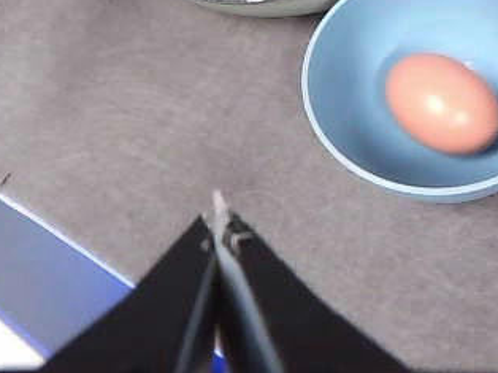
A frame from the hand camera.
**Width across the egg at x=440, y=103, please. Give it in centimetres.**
5.8 cm

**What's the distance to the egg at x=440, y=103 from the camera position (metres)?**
0.331 m

